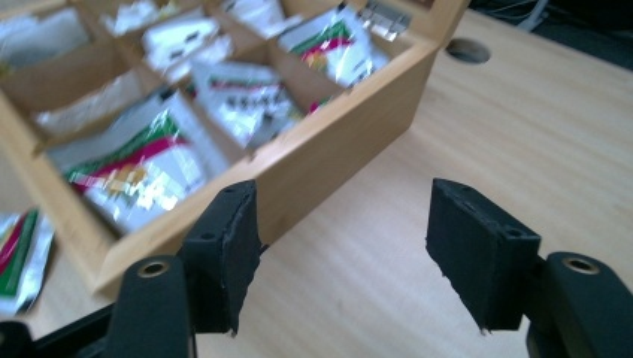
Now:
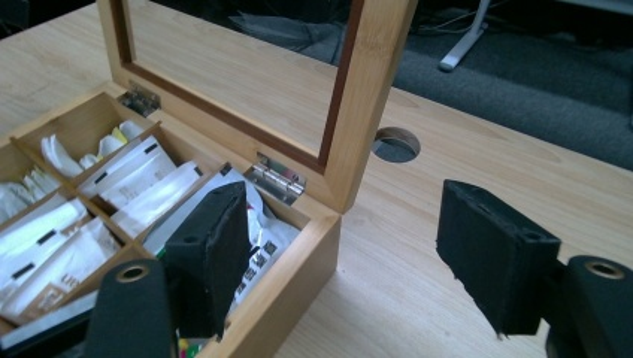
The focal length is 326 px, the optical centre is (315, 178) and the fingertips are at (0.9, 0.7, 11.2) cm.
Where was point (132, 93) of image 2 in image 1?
out of view
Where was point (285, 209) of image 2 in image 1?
[387, 43]
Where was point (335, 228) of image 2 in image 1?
[430, 59]
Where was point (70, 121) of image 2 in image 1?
out of view
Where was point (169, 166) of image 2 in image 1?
[279, 15]
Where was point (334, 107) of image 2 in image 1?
out of view
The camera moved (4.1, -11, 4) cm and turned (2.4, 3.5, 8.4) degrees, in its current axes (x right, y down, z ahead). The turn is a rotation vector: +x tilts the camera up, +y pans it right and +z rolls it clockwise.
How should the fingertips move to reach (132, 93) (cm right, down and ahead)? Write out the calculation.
Match in image 1: out of view, so can't triangulate
Depth ≈ 25.6 cm
Right of the camera ≈ -14.6 cm
Down from the camera ≈ -6.8 cm
Offset = (right, down, depth) − fingertips = (-14.6, -6.8, 25.6) − (0.9, 0.7, 11.2) = (-15.5, -7.5, 14.4) cm
Between the fingers? no
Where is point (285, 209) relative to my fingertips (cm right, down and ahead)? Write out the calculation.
Match in image 1: (387, 43)
Lens distortion: small
With the camera's turn undone = (387, 43) rotated by (-2.4, -3.5, -8.4) degrees = (347, 53)
Parallax in y = 53 − 209 = -156 px
Pixels from centre = 53 − 178 = -125 px
Depth = (focal length × move down − pixels from centre × move ahead) / parallax = (326 × (-11) − (-125) × 4) / (-156) = (-3586 − (-500)) / (-156) = -3086 / (-156) = 19.8 cm
Right of the camera = (x − centre x) × depth / focal length = (285 − 315) × 19.8 / 326 = -1.8 cm
Down from the camera = (y − centre y) × depth / focal length = (209 − 178) × 19.8 / 326 = 1.9 cm
Offset = (right, down, depth) − fingertips = (-1.8, 1.9, 19.8) − (0.9, 0.7, 11.2) = (-2.7, 1.2, 8.6) cm
Between the fingers? no
